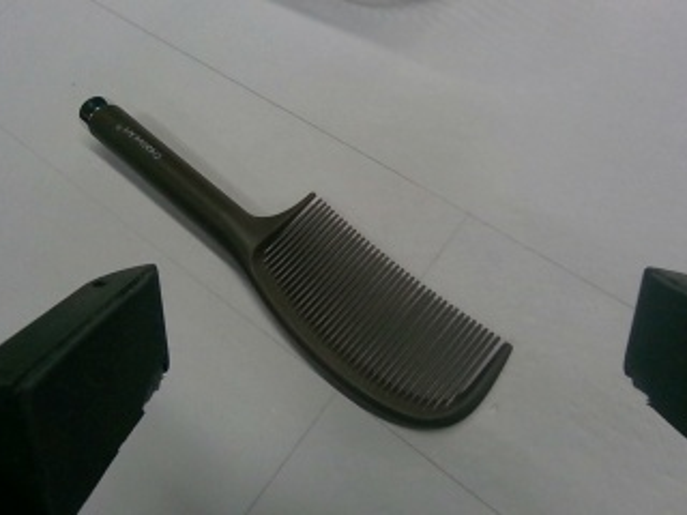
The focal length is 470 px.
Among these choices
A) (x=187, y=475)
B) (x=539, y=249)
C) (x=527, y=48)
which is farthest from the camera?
(x=527, y=48)

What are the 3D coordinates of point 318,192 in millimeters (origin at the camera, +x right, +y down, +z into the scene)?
(-11, -30, 215)

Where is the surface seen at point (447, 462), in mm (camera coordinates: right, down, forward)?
(37, 74, 166)

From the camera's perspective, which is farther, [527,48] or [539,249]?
[527,48]

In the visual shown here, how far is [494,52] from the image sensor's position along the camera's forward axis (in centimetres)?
23.8

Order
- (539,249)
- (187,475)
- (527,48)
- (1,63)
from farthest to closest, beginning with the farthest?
(1,63) → (527,48) → (539,249) → (187,475)

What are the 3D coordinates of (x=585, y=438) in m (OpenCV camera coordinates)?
(0.087, 0.065, 0.165)

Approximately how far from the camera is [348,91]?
0.776ft

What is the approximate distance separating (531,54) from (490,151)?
0.211ft

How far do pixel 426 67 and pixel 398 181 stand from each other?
2.74 inches

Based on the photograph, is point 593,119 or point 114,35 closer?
point 593,119

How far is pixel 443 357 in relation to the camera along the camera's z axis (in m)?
0.179

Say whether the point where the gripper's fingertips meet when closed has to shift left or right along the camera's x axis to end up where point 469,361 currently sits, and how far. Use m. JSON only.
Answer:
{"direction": "right", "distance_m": 0.037}

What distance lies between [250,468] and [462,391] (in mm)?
84

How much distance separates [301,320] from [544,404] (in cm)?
9.6

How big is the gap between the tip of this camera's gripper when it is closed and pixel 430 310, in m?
0.081

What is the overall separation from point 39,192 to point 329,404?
6.92 inches

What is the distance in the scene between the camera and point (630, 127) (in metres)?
0.213

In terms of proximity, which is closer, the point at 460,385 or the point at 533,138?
the point at 460,385

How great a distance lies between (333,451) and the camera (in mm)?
171

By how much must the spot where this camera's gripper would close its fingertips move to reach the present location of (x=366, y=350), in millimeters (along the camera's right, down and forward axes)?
(-2, 30, 68)

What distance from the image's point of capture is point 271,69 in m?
0.247

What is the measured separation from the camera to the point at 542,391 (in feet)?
0.566

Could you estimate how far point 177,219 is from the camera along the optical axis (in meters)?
0.216

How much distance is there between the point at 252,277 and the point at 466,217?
9.5 centimetres

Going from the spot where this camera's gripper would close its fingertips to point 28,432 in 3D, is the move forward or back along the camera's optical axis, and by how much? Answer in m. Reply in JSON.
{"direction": "back", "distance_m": 0.056}

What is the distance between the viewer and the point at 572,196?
0.202m
